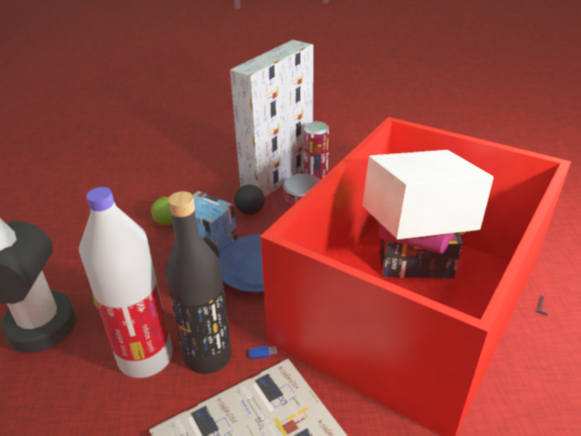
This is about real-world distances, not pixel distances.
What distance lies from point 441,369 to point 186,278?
0.335 metres

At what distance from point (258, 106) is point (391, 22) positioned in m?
1.247

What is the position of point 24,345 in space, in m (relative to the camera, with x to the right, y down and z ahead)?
(-0.422, 0.203, 0.820)

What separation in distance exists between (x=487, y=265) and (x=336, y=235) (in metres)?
0.285

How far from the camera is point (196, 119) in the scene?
147.0cm

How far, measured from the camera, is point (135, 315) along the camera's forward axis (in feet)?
2.363

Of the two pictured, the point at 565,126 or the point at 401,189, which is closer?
the point at 401,189

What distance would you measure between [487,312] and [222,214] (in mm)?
514

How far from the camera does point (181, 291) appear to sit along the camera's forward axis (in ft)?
2.290

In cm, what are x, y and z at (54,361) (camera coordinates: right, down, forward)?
(-37.4, 22.7, 82.3)

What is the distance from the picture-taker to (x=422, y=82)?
5.321 feet

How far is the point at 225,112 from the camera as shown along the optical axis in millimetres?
1503

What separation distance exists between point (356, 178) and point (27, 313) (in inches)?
22.73

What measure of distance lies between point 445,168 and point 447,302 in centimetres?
25.2

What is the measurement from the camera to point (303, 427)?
71.8cm

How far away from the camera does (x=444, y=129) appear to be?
139.2 cm

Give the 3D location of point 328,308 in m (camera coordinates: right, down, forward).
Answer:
(0.051, 0.121, 0.717)

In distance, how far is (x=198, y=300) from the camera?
708 millimetres

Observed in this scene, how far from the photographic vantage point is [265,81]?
102.2 cm
